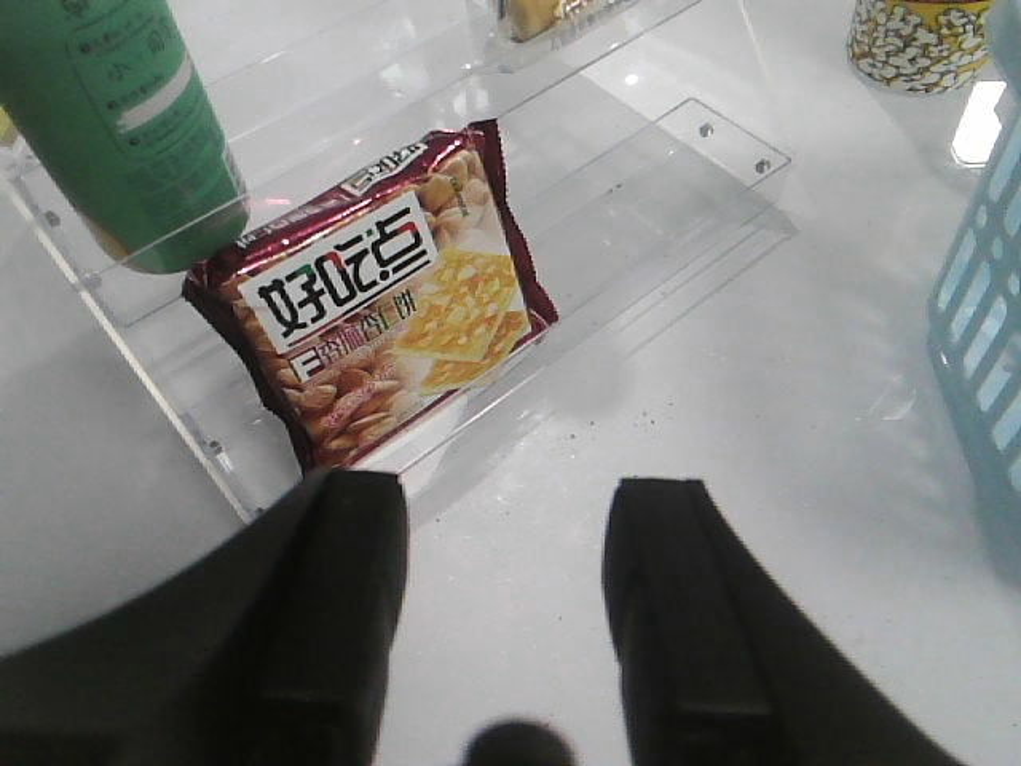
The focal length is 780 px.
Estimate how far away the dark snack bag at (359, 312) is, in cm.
34.5
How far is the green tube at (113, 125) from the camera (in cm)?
27.2
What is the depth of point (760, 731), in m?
0.073
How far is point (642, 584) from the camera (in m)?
0.094
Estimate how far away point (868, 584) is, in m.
0.341
